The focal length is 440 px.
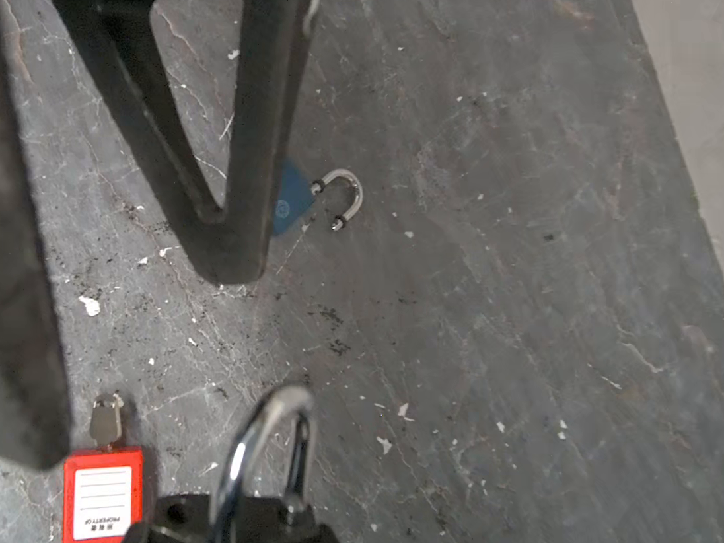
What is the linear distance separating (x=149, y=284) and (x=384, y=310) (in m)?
0.155

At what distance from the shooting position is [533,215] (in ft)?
1.295

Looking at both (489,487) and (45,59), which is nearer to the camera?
(45,59)

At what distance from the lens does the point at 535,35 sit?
17.05 inches

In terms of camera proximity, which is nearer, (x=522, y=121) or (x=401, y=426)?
(x=401, y=426)

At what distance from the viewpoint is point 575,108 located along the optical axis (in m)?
0.439

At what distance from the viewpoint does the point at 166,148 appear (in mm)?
90

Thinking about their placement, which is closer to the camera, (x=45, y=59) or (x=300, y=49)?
(x=300, y=49)

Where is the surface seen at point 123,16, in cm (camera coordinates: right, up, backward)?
(-5.1, 5.2, -8.8)

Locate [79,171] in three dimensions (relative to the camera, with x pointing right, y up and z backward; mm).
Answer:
(-161, 55, -226)

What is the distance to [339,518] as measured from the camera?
10.68 inches

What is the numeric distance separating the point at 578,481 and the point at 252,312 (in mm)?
262

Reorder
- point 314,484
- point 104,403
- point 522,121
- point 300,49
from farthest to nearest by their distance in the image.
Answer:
point 522,121 > point 314,484 > point 104,403 > point 300,49

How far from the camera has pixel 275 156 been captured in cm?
8.4

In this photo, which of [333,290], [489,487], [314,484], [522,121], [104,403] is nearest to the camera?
[104,403]

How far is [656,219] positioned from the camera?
46.1 centimetres

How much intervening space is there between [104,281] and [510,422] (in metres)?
0.286

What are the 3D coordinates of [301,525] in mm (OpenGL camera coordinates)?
(-12, -46, -84)

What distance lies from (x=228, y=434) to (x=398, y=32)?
298mm

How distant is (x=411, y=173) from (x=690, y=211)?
27.3 centimetres

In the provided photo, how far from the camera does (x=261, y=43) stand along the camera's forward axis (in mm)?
76

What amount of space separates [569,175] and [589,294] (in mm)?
89

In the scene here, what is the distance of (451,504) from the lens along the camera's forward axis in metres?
0.313
